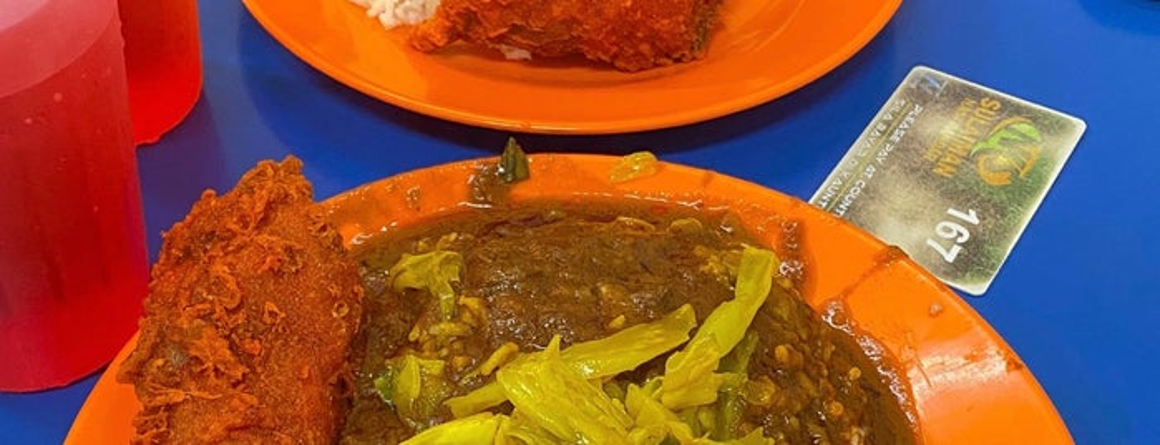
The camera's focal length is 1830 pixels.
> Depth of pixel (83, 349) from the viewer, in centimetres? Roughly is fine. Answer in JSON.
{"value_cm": 46}
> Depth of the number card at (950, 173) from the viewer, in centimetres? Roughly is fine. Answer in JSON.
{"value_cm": 53}
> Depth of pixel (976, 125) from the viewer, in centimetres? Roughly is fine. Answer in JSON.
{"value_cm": 55}
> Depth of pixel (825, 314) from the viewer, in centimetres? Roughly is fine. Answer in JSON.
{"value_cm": 45}
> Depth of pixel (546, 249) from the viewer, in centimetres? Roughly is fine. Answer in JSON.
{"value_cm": 43}
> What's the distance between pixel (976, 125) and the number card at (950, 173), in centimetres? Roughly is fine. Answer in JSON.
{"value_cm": 3}
